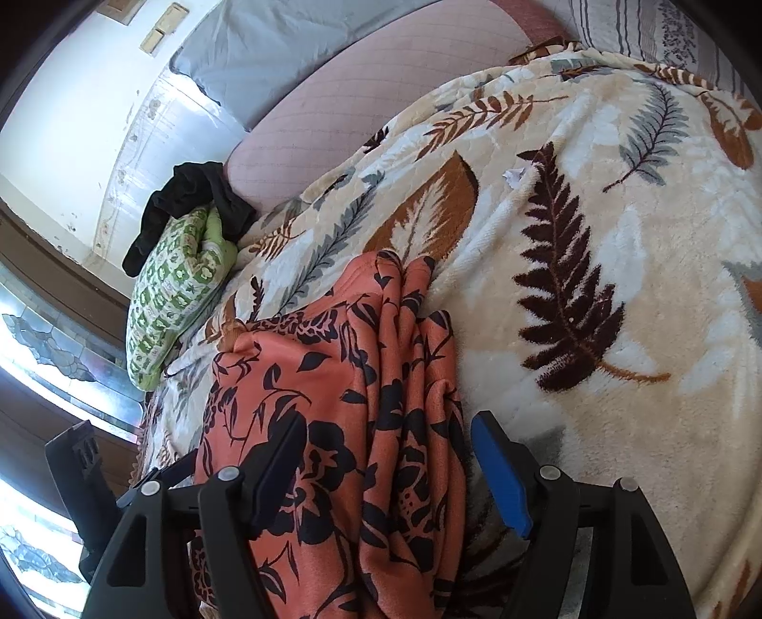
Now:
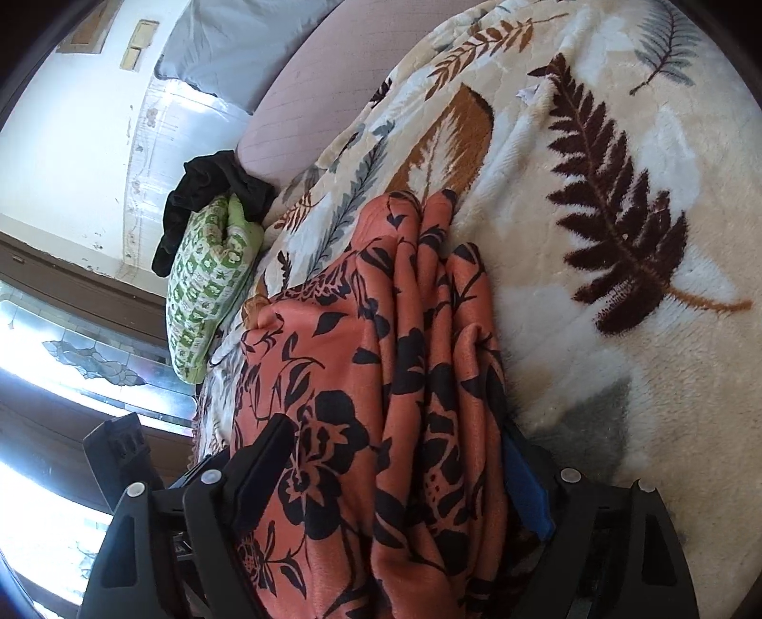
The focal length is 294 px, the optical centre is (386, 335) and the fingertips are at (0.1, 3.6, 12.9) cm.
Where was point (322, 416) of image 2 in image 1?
[315, 442]
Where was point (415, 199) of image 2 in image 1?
[398, 259]
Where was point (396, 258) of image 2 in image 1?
[381, 316]
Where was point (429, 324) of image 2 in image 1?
[406, 376]
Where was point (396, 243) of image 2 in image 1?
[382, 301]
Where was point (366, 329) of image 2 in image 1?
[357, 375]
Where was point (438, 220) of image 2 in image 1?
[418, 285]
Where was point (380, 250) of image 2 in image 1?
[368, 307]
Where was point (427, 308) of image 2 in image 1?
[404, 361]
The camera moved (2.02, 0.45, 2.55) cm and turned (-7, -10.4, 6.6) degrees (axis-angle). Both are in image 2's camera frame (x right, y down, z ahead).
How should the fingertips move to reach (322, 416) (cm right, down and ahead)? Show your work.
Same point in image 1: (315, 442)
Lens distortion: small
With the camera's turn undone = (315, 442) rotated by (7, 10.4, -6.6) degrees = (381, 405)
Parallax in x = 381 - 322 = 59 px
Pixels from centre = 381 - 386 = -5 px
Depth = (focal length · move right - pixels from centre · move ahead) / parallax = (294 · 2.02 - (-5) · 2.55) / 59 = (593.88 - (-12.75)) / 59 = 606.63 / 59 = 10.3 cm
Right of the camera ≈ -2.4 cm
Down from the camera ≈ 3.0 cm
Offset = (right, down, depth) - fingertips = (-2.4, 3.0, 10.3) - (0.1, 3.6, 12.9) = (-2.5, -0.6, -2.6) cm
Would the fingertips close on that exact spot? maybe
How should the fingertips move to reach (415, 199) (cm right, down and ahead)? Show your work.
Same point in image 1: (398, 259)
Lens distortion: too large to triangulate
Estimated depth ≈ 17.2 cm
Right of the camera ≈ 1.8 cm
Down from the camera ≈ -8.7 cm
Offset = (right, down, depth) - fingertips = (1.8, -8.7, 17.2) - (0.1, 3.6, 12.9) = (1.7, -12.3, 4.3) cm
Would the fingertips close on that exact spot? no
